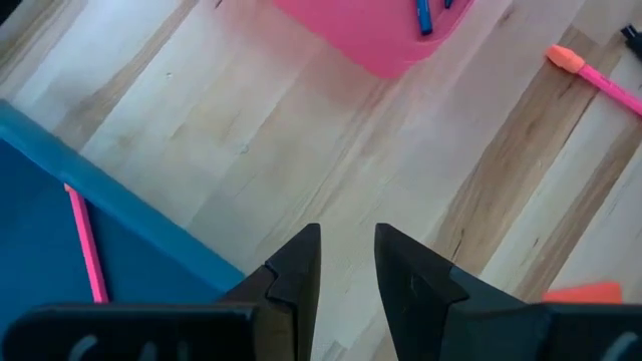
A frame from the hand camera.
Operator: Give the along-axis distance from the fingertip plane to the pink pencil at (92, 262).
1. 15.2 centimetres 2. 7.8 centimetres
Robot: 2
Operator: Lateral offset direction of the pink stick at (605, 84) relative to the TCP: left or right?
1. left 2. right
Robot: 2
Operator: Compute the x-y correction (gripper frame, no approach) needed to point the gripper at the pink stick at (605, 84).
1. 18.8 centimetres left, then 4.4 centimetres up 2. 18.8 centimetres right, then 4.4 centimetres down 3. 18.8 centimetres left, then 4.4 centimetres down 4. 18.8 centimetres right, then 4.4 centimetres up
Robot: 4
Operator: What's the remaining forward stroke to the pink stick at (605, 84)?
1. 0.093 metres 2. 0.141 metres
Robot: 2
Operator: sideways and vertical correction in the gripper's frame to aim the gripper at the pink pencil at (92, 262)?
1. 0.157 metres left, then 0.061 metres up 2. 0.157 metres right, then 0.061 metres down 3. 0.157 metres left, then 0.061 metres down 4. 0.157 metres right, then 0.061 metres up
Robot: 3
